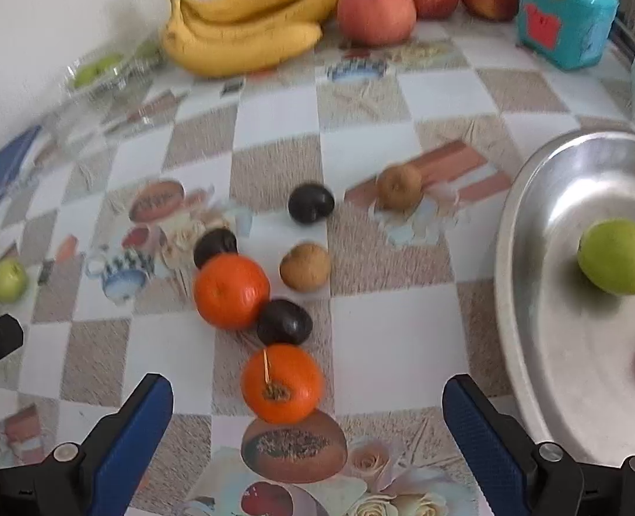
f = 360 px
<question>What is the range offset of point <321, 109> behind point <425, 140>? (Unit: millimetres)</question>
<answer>34 mm</answer>
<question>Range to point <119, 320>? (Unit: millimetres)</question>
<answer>213 mm</answer>
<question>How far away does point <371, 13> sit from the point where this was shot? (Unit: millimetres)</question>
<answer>252 mm</answer>
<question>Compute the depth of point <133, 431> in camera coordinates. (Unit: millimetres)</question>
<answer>75 mm</answer>
